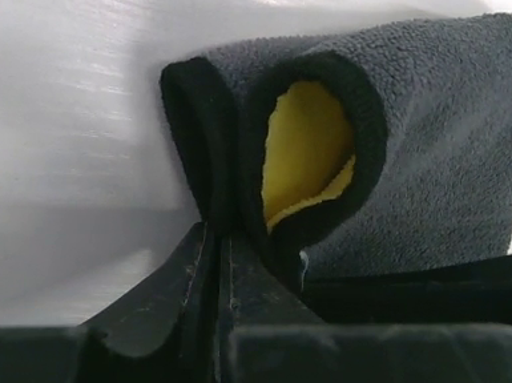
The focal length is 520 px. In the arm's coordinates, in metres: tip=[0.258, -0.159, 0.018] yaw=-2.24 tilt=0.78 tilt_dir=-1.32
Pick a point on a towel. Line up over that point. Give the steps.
Towel: pixel (367, 150)
Going straight down, the gripper lands at: (201, 221)
Error right in the picture ≈ 0.027 m
Error up in the picture ≈ 0.027 m
Picture right, in the arm's axes = (cos(yaw), sin(yaw)) = (cos(-2.24), sin(-2.24)) = (-0.620, -0.784)
Picture up, in the arm's axes = (-sin(yaw), cos(yaw)) = (0.784, -0.620)
Move = error right × picture right + error up × picture up = 0.027 × (-0.620, -0.784) + 0.027 × (0.784, -0.620) = (0.004, -0.038) m
Goal = tip + move = (0.258, -0.159) + (0.004, -0.038) = (0.262, -0.197) m
Distance to move = √(0.004² + (-0.038)²) = 0.038 m
Already lined up (within 0.02 m)? 0.038 ≥ 0.02, so no
